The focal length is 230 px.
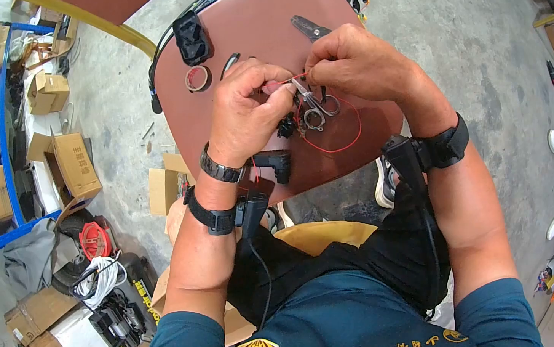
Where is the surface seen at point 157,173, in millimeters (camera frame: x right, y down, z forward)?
(-458, -1, 820)

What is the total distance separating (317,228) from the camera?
1.913ft

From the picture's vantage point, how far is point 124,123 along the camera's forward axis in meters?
0.954

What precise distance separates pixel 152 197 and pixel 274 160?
2.329 feet

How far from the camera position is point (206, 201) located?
0.894ft

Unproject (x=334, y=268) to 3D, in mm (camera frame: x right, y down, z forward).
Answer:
(112, 185, 419)

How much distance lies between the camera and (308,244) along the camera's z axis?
1.883 feet

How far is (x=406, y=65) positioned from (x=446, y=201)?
15.8 centimetres

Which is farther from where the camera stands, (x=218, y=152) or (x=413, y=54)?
(x=413, y=54)

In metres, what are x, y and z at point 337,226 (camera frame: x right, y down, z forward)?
(0.155, 0.134, 0.577)

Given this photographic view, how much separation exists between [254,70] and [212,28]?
22.0 centimetres

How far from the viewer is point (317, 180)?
14.36 inches

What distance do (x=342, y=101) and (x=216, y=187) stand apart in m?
0.216

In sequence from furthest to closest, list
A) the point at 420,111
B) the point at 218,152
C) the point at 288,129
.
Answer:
the point at 288,129 > the point at 218,152 > the point at 420,111

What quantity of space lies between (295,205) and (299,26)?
63.6cm

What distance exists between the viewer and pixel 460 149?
0.178 meters

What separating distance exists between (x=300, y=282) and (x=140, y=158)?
3.029 ft

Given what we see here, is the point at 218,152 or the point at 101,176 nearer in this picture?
the point at 218,152

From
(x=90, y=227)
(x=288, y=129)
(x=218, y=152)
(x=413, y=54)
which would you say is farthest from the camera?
(x=90, y=227)

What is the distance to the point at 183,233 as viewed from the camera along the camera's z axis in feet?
0.968

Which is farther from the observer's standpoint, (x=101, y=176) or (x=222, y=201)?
(x=101, y=176)

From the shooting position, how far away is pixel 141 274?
0.945m

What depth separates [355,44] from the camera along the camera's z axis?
0.609 ft
